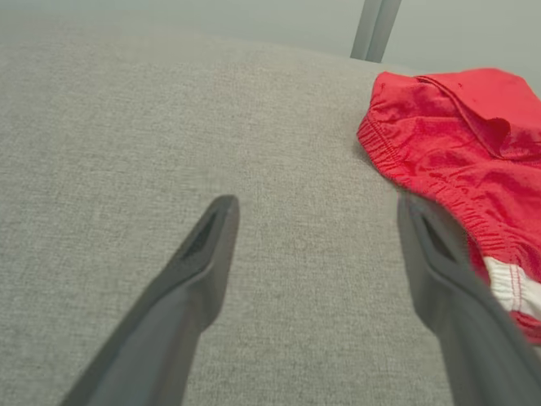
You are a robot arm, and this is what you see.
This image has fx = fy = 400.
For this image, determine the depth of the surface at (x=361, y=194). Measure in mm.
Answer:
approximately 245 millimeters
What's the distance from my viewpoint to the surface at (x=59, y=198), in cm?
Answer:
approximately 21.0 centimeters
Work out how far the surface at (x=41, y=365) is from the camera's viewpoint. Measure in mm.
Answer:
approximately 156 millimeters
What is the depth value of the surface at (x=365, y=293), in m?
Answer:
approximately 0.195 meters
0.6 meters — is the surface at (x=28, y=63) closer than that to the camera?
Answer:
yep
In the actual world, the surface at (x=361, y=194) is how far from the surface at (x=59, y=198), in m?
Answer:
approximately 0.167 meters
